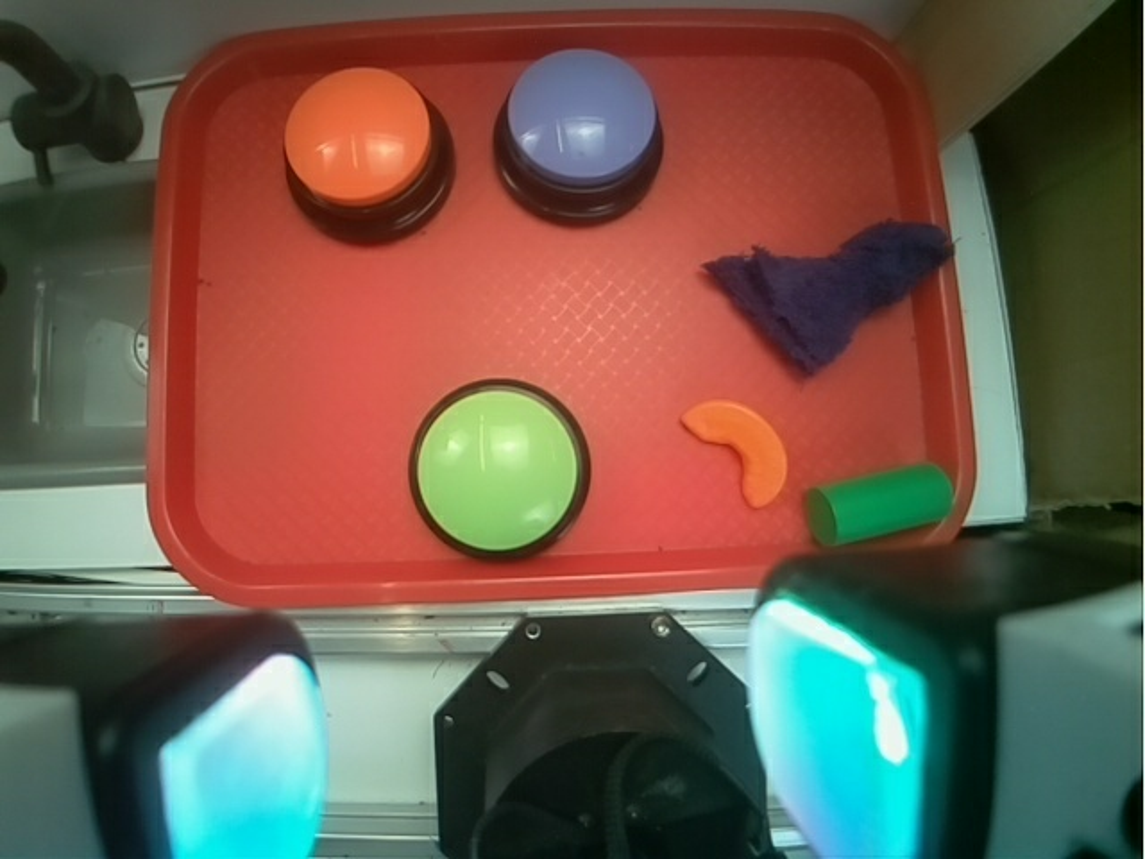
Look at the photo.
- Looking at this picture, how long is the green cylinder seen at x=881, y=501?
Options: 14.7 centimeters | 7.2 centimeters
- 7.2 centimeters
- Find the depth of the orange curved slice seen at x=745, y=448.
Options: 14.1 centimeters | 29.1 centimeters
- 29.1 centimeters
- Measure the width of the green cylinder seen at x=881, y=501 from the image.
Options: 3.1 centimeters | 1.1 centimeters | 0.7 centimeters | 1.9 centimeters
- 3.1 centimeters
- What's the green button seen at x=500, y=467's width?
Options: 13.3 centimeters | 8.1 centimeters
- 8.1 centimeters
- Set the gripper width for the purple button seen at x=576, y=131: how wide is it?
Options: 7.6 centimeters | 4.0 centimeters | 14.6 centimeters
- 7.6 centimeters
